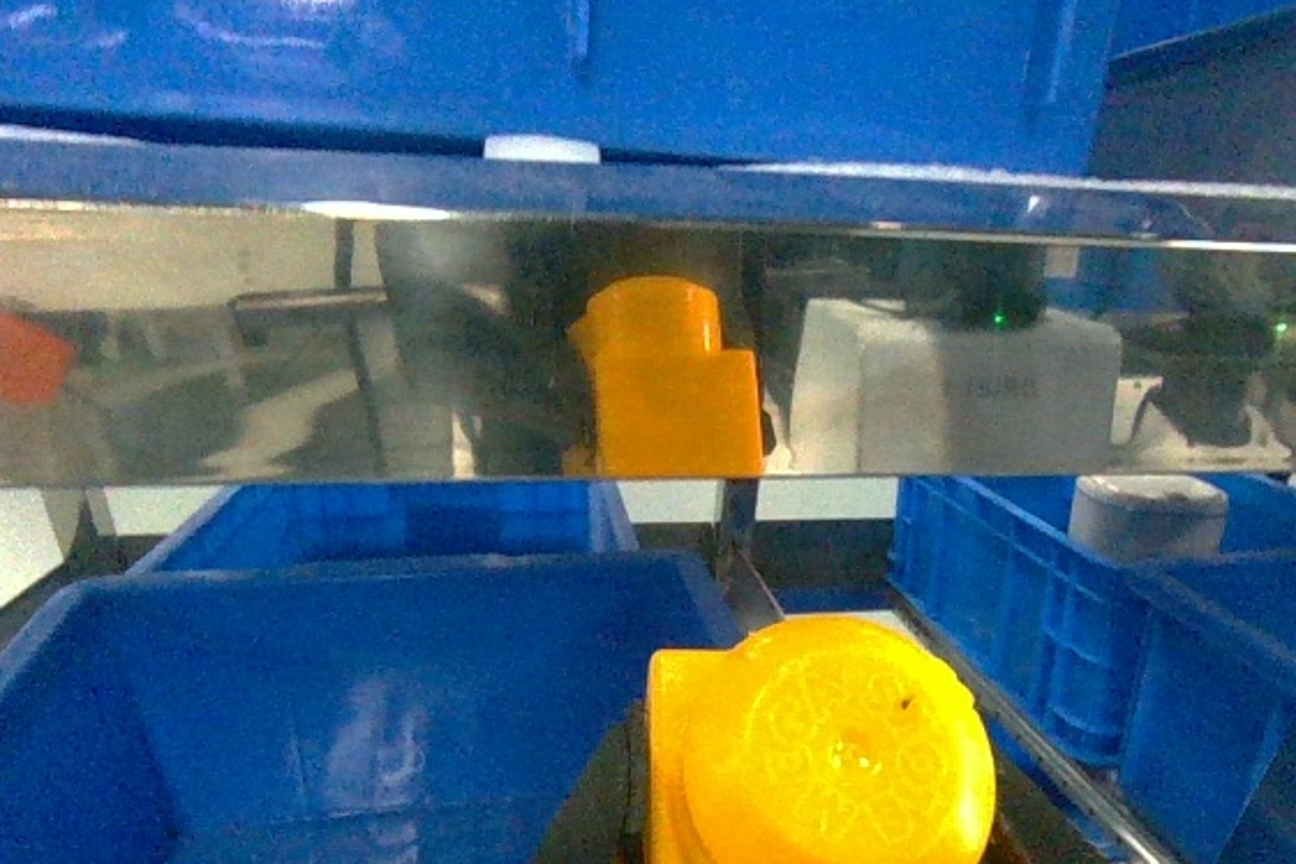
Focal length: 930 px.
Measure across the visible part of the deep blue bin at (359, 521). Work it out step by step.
Real size ~ 33.1 cm
Opposite edges: (179, 530), (622, 509)
Size in the image = sqrt((622 - 179)**2 + (530 - 509)**2) = 443 px
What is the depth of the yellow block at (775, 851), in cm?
7.3
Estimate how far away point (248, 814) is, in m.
0.58
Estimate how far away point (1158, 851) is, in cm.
65.0
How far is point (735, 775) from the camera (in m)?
0.07
